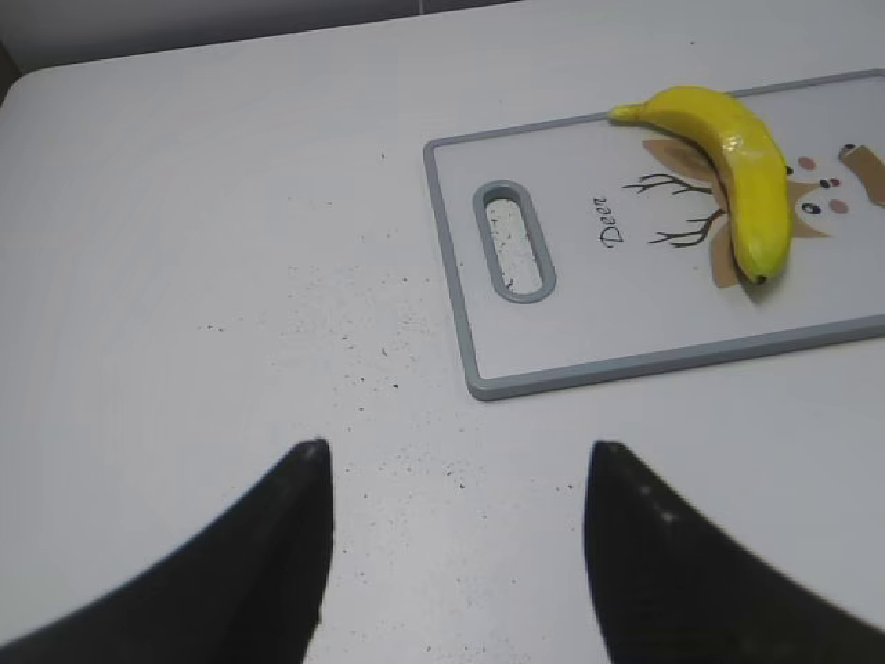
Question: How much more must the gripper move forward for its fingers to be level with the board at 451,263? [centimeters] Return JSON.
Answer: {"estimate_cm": 32.1}

